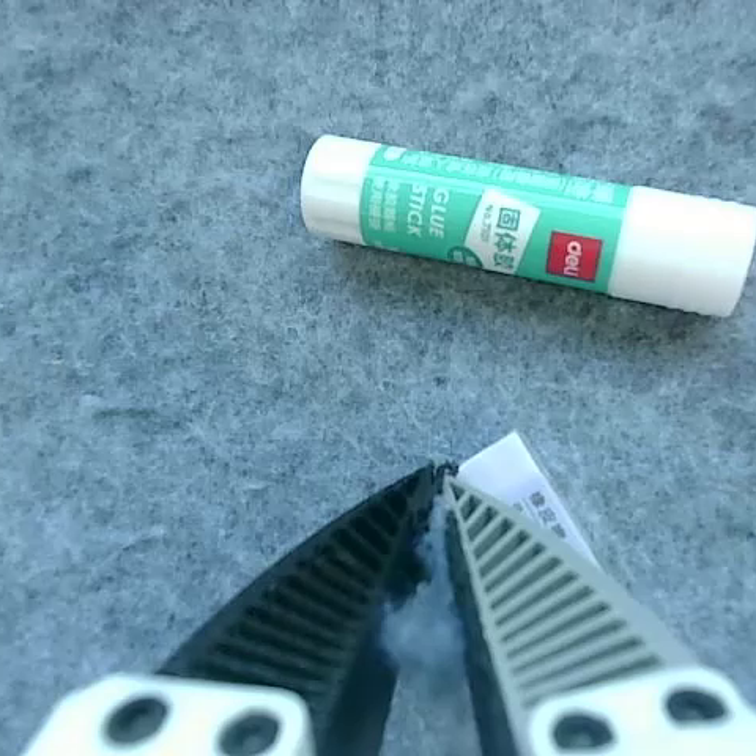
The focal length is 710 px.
If the white tag @ column 504, row 468 were picked up and set down at the green-and-white glue stick @ column 630, row 243, it would have traveled across the image to the right.
Sliding the white tag @ column 504, row 468 over to the green-and-white glue stick @ column 630, row 243 would move it in the image in this vertical direction: up.
